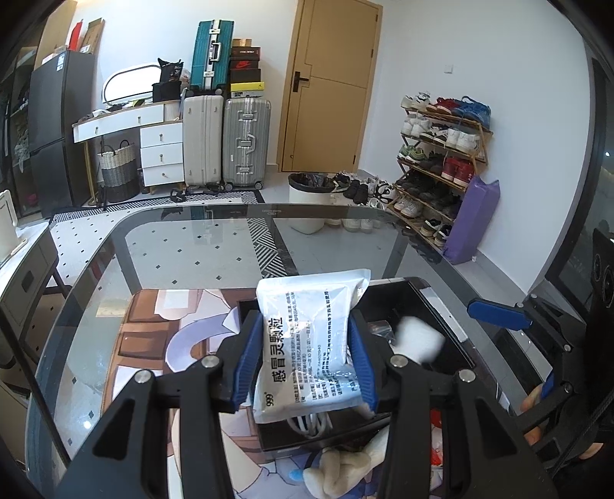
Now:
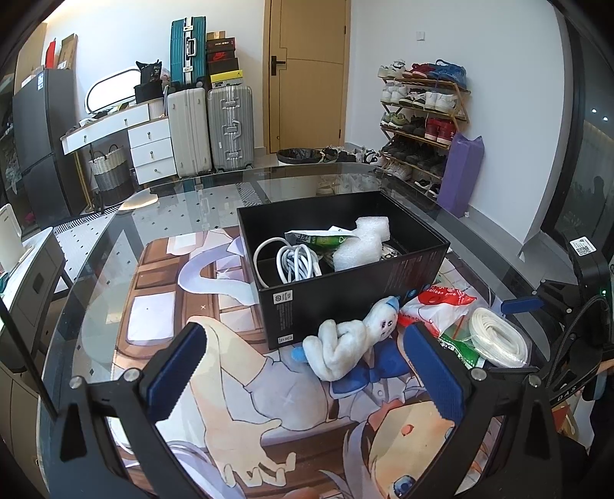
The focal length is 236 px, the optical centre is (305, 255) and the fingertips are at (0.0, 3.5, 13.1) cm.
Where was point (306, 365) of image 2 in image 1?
[304, 484]
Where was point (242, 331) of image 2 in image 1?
[237, 435]
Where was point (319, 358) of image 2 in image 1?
[318, 488]
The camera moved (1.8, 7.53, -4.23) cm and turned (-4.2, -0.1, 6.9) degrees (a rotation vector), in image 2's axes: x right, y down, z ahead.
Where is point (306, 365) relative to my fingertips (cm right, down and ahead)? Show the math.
Same point in image 1: (304, 484)
Lens distortion: too large to triangulate
Estimated depth ≈ 17.6 cm
Right of the camera ≈ 0.0 cm
Down from the camera ≈ 8.9 cm
From the fingertips = (right, down, depth) − fingertips = (0.0, 8.9, 17.6) − (0.0, 3.5, 13.1) = (0.0, 5.4, 4.5) cm
Between the fingers? no
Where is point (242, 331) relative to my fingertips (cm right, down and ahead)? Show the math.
Same point in image 1: (237, 435)
Lens distortion: too large to triangulate
Estimated depth ≈ 19.9 cm
Right of the camera ≈ -5.7 cm
Down from the camera ≈ 6.8 cm
From the fingertips = (right, down, depth) − fingertips = (-5.7, 6.8, 19.9) − (0.0, 3.5, 13.1) = (-5.7, 3.3, 6.8) cm
Between the fingers? no
